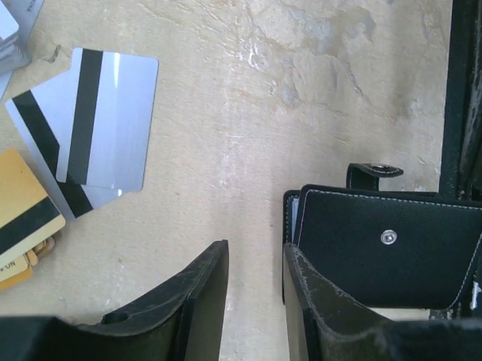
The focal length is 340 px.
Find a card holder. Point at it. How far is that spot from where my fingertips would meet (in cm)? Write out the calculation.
Where the fingertips would meet: pixel (254, 250), depth ~ 14.8 cm
Card holder: pixel (390, 242), depth ~ 18.9 cm
Forward = object depth - fingertip depth = 18.9 - 14.8 = 4.1 cm
Right of the fingertips ~ 7.3 cm
Down from the fingertips ~ 0.3 cm
Total distance = sqrt(forward**2 + right**2 + down**2) = sqrt(4.1**2 + 7.3**2 + 0.3**2) = 8.4 cm
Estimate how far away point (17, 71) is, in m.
0.21
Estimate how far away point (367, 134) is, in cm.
22.3
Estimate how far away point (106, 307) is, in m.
0.22
